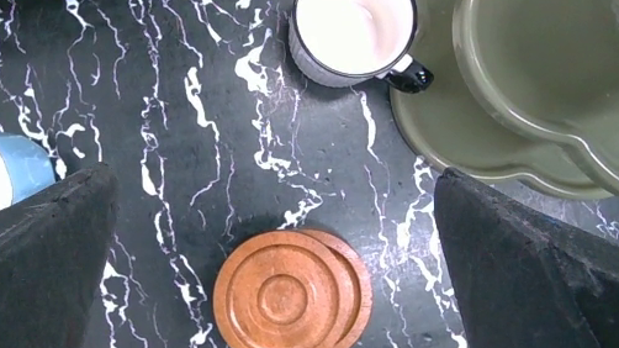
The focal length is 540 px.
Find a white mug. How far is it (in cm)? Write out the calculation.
Location: (352, 31)
Opposite edges: (291, 17), (416, 26)
Apparent size = sqrt((416 - 291)**2 + (26 - 17)**2) = 125 px
Physical size ~ 8.9 cm
Depth = focal length * physical size / apparent size = 540 * 8.9 / 125 = 38.4 cm
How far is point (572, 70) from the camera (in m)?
0.334
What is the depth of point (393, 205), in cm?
46.6
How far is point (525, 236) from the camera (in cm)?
9.3
